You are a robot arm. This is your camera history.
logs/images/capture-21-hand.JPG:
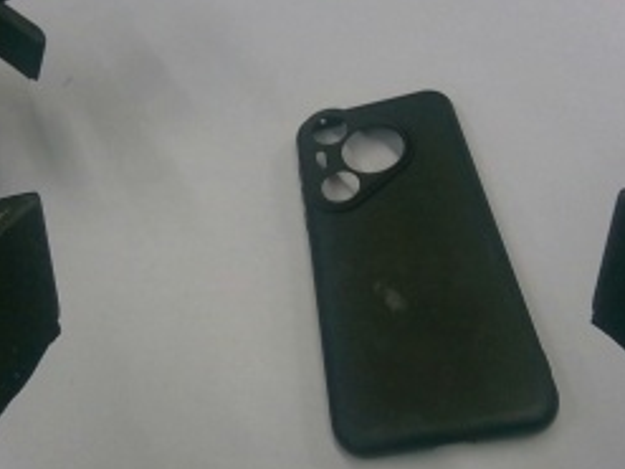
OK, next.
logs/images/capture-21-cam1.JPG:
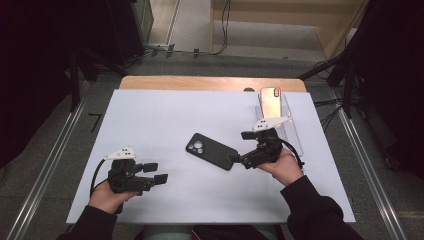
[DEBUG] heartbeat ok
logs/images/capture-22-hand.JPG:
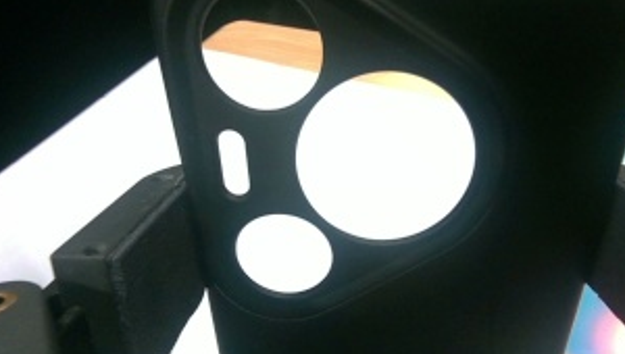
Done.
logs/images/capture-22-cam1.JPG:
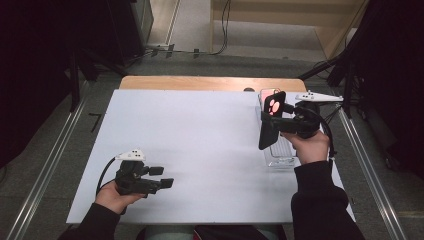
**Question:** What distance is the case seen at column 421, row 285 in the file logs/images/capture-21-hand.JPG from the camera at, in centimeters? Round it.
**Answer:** 22

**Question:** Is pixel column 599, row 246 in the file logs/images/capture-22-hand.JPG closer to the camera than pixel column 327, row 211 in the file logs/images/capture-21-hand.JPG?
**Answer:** Yes.

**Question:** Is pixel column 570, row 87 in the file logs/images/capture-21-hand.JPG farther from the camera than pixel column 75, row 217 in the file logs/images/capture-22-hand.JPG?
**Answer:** No.

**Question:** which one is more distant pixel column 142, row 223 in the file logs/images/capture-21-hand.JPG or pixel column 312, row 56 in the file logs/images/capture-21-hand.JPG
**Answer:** pixel column 312, row 56 in the file logs/images/capture-21-hand.JPG

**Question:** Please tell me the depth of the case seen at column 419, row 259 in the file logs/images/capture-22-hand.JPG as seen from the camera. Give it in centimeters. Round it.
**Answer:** 8

